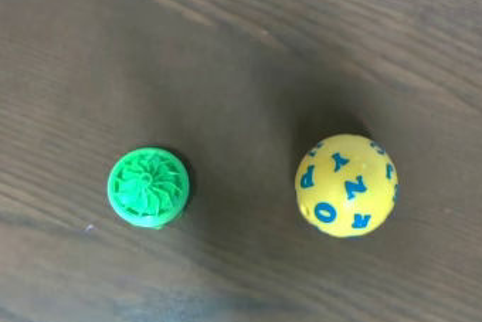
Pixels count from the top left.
Q1. Looking at the front of a transparency of this image, is the yellow ball on the left or right of the green ridged toy?
A1. right

Q2. Which direction, left or right, must x grow across the image so that the yellow ball gets a smaller x than the green ridged toy?
A2. left

